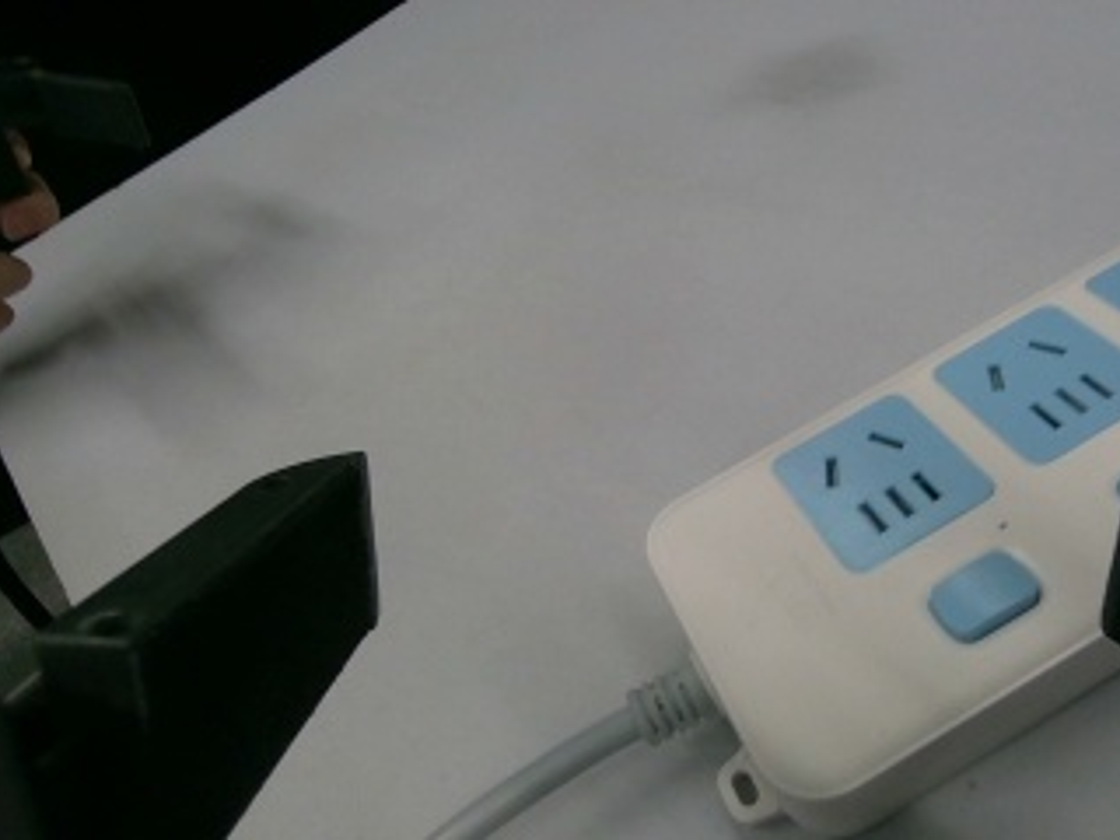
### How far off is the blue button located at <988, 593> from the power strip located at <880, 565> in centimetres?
Approximately 2.0 cm.

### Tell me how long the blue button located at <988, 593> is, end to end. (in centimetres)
close to 1.8 cm

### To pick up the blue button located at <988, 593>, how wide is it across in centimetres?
Looks like 1.1 cm.

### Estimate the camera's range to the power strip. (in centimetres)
About 14.6 cm.

